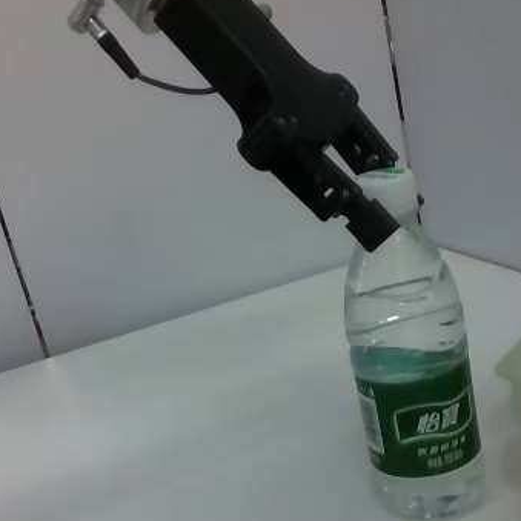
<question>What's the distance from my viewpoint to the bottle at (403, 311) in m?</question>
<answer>0.455 m</answer>
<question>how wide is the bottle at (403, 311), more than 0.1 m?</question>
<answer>no</answer>
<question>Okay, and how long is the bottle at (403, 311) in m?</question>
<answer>0.182 m</answer>
